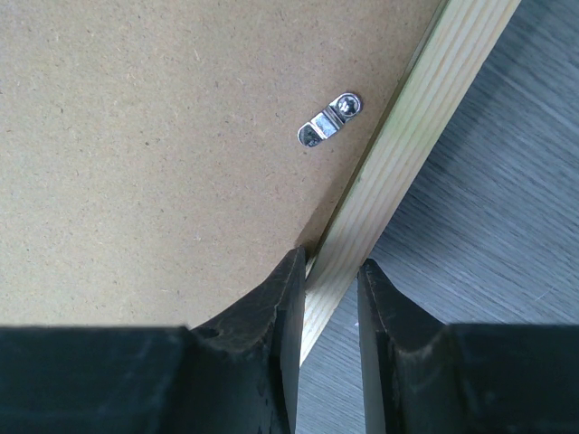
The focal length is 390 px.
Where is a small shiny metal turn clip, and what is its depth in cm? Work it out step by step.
Position in the image: (329, 119)
Endpoints: (302, 143), (358, 97)
Span in the image = √((358 − 302)² + (143 − 97)²) = 72 px
Actual span ≈ 2.4 cm
Depth = focal length × actual span ÷ span in the image = 390 × 2.4 ÷ 72 = 13.0 cm
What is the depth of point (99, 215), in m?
0.165
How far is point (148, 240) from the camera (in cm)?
16.7
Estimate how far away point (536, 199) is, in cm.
13.4
